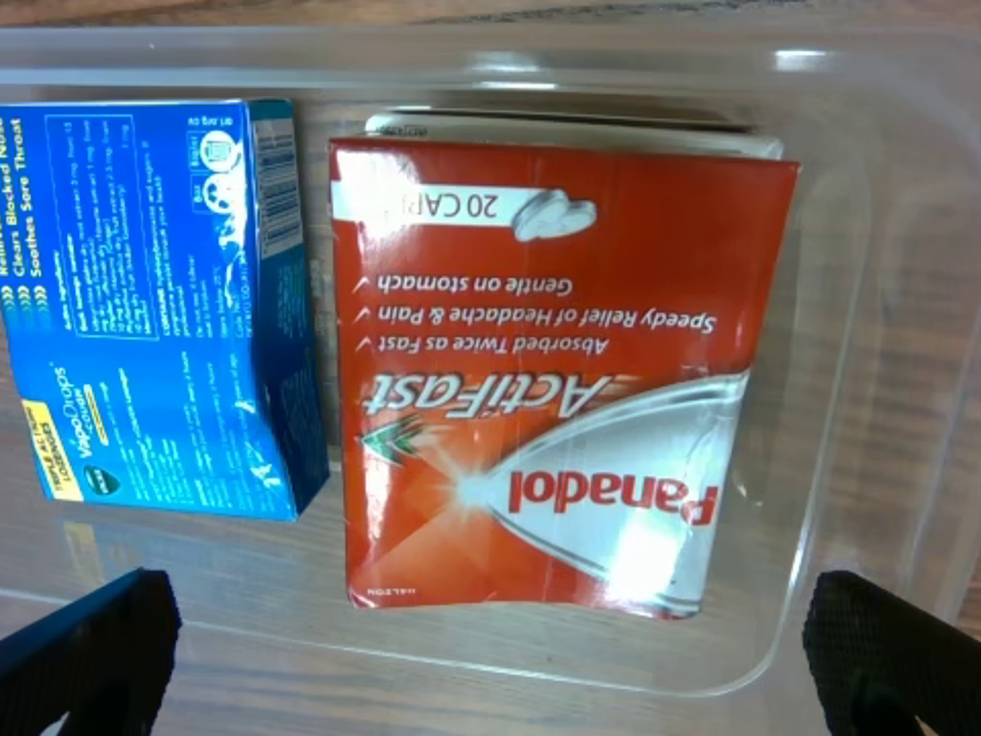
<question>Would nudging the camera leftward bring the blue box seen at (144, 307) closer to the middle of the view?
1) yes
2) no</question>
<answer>1) yes</answer>
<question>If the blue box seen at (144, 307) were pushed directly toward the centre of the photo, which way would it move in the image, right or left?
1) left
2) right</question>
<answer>2) right</answer>
